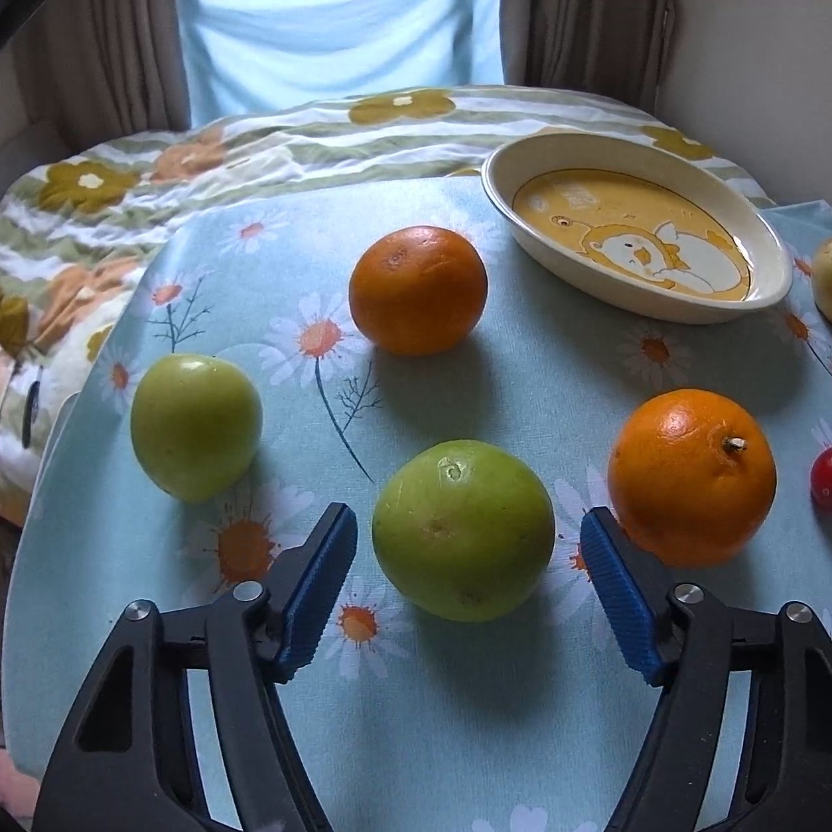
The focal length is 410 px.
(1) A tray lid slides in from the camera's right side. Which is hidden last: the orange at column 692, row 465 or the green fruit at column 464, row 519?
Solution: The green fruit.
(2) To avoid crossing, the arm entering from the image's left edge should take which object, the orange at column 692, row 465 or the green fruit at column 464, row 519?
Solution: The green fruit.
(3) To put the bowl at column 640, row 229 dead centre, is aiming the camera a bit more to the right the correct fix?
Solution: Yes.
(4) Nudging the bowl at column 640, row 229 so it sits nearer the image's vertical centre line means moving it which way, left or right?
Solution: Left.
